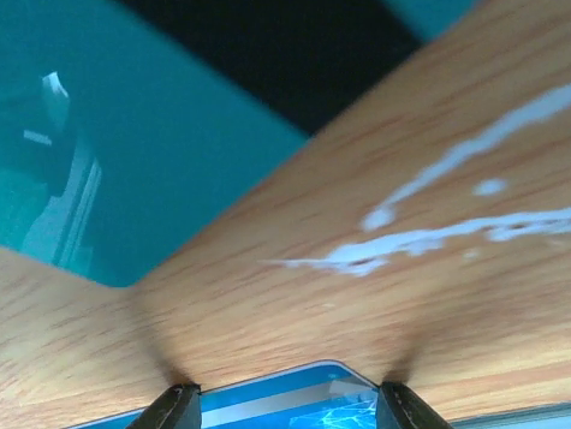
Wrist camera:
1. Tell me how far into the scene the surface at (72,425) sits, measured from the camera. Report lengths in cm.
About 11.2 centimeters.
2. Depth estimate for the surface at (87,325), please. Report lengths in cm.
I'd estimate 7.1 centimeters.
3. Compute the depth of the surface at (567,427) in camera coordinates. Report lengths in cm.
Its depth is about 12.7 centimeters.
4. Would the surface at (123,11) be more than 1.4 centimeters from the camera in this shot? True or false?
True
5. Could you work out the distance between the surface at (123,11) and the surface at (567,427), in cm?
About 14.8 centimeters.
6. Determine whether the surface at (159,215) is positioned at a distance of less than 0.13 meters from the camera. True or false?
True
